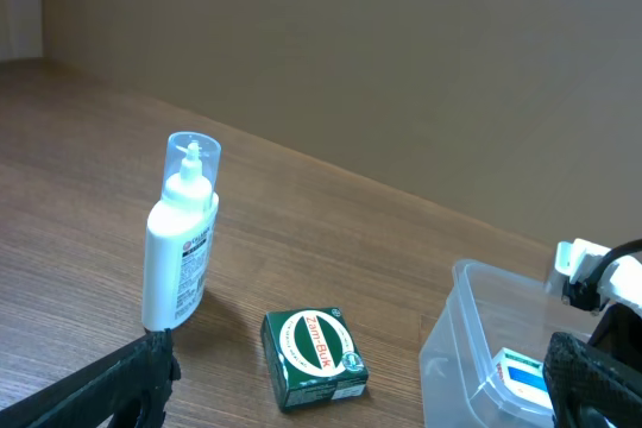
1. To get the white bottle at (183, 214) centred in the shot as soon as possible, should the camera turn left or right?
left
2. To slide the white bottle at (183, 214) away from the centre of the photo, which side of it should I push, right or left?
right
